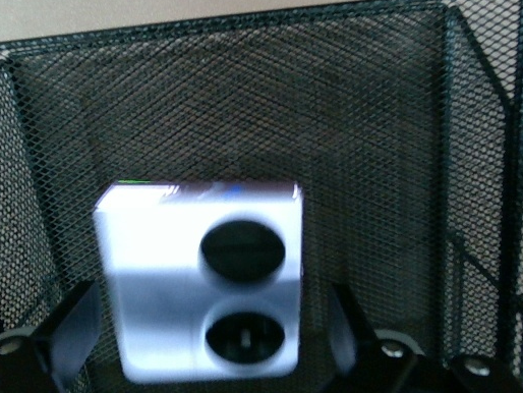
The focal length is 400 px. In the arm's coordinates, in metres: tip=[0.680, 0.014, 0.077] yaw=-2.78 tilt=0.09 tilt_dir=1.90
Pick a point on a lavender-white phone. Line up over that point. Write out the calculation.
Lavender-white phone: pixel (200, 280)
Spot straight below the gripper: (217, 293)
Gap right in the picture ≈ -0.006 m
Gap up in the picture ≈ 0.012 m
Picture right, in the arm's axes = (cos(yaw), sin(yaw)) = (cos(-2.78), sin(-2.78)) = (-0.935, -0.354)
Picture up, in the arm's axes = (-sin(yaw), cos(yaw)) = (0.354, -0.935)
Move = gap right × picture right + gap up × picture up = -0.006 × (-0.935, -0.354) + 0.012 × (0.354, -0.935) = (0.010, -0.009) m
New position = tip + move = (0.680, 0.014) + (0.010, -0.009) = (0.690, 0.005) m
Length of the move = √(0.010² + (-0.009)²) = 0.013 m
Lined up before the move (within 0.02 m)? 0.013 < 0.02, so yes
